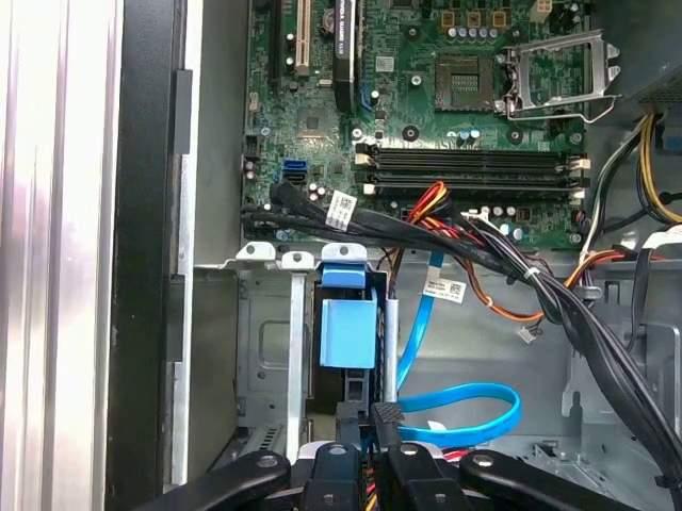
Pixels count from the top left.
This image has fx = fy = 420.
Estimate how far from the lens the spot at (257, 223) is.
0.298 m

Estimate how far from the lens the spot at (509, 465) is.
0.106 m

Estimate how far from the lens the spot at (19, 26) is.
0.334 m

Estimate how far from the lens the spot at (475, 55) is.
0.304 m

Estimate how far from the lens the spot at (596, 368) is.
0.200 m

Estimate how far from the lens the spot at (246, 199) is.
0.298 m

